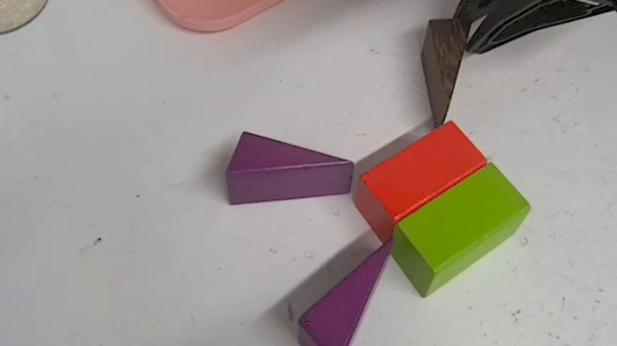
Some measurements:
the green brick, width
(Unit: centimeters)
About 3.3 cm

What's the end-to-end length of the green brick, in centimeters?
About 6.6 cm

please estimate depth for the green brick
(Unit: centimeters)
About 28.1 cm

